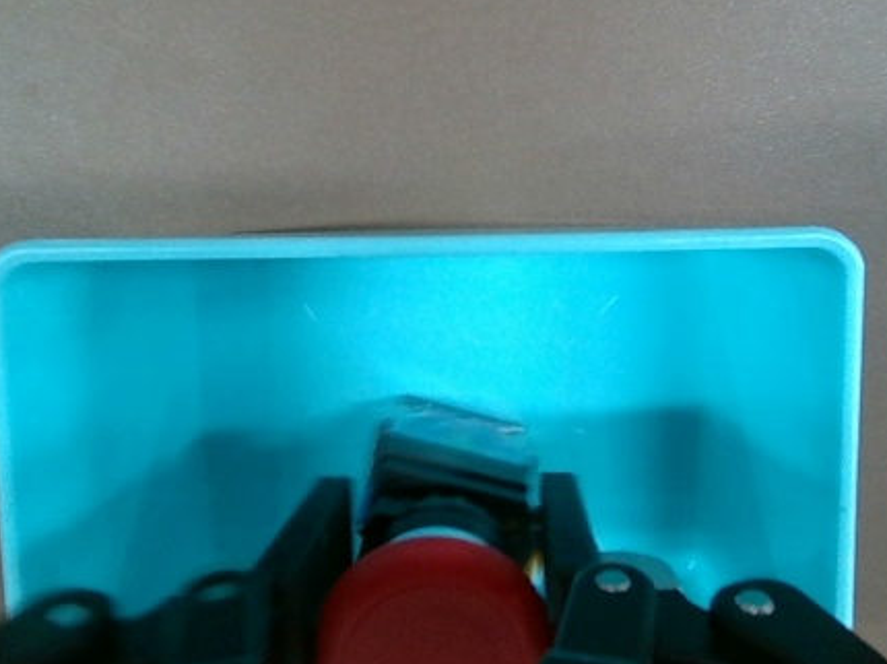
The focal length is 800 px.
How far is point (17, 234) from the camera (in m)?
0.198
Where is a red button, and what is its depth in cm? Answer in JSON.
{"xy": [436, 619], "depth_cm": 11.8}
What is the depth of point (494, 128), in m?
0.199
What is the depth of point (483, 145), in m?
0.199
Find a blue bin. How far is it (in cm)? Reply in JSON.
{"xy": [180, 382], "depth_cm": 19.0}
